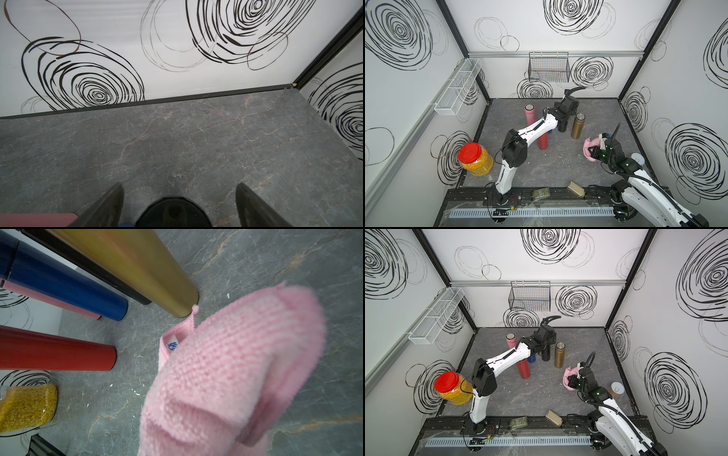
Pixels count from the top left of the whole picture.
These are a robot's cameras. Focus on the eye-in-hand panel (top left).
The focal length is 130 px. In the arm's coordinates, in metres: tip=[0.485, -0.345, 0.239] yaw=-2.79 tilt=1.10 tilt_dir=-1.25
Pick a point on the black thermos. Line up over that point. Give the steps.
Black thermos: at (172, 214)
Going straight down, the gripper lands at: (174, 204)
Error right in the image ~ -0.006 m
Error up in the image ~ -0.015 m
Image right, in the arm's axes = (cos(yaw), sin(yaw)) = (cos(-2.79), sin(-2.79)) = (-0.939, -0.344)
Image up, in the arm's axes = (-sin(yaw), cos(yaw)) = (0.344, -0.939)
Move = error right * image right + error up * image up = -0.006 * (-0.939, -0.344) + (-0.015) * (0.344, -0.939) = (0.000, 0.016) m
New position = tip + move = (0.485, -0.345) + (0.000, 0.016) = (0.485, -0.329) m
Length of the move = sqrt(0.000**2 + 0.016**2) = 0.016 m
Already lined up (within 0.02 m)? 0.016 < 0.02, so yes
